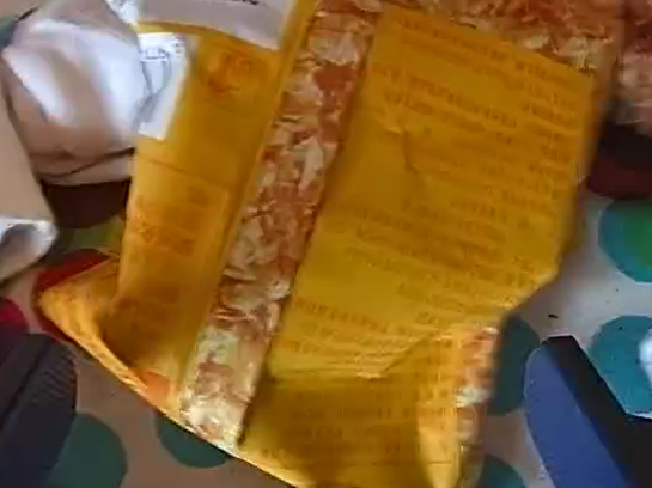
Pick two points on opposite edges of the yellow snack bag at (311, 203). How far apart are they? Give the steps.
Actual span ~ 7.5 cm
Opposite edges: (137, 159), (557, 267)
Span in the image = sqrt((557 - 137)**2 + (267 - 159)**2) = 434 px
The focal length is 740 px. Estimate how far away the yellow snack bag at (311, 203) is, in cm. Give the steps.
Distance = focal length * actual span / span in the image = 740 * 7.5 / 434 = 12.8 cm
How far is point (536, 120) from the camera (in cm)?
12.6
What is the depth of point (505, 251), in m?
0.122
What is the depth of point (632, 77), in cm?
13.8
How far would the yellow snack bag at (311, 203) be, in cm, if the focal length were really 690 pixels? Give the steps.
Distance = focal length * actual span / span in the image = 690 * 7.5 / 434 = 11.9 cm
